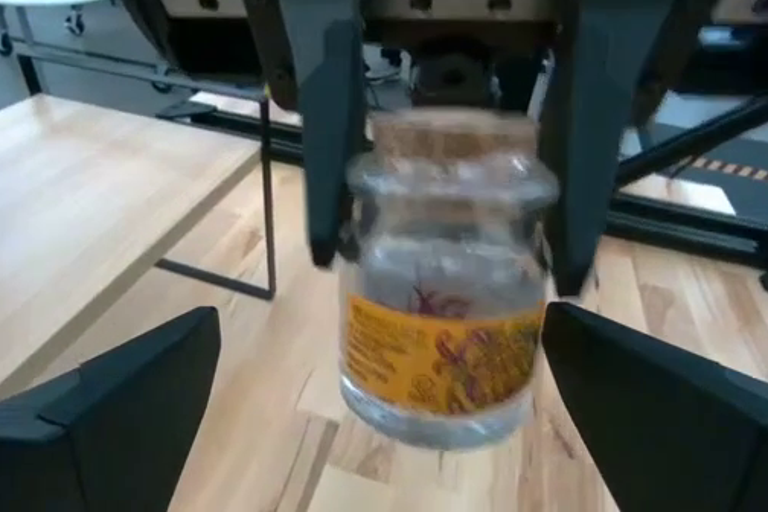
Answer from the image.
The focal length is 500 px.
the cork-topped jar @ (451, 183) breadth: 1.4 in
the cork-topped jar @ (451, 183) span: 2.4 in
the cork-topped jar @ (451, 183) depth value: 3.0 in
